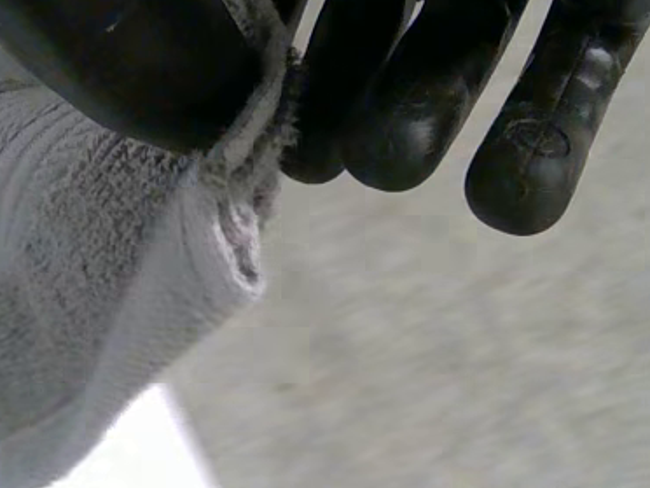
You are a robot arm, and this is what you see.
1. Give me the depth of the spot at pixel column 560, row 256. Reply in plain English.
Estimated at 57.5cm.
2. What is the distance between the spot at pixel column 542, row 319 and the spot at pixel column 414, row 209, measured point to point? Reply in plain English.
Close to 14.1cm.
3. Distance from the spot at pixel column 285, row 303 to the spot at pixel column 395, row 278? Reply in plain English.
~9.9cm
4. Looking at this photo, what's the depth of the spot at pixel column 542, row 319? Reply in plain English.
Looks like 58.3cm.
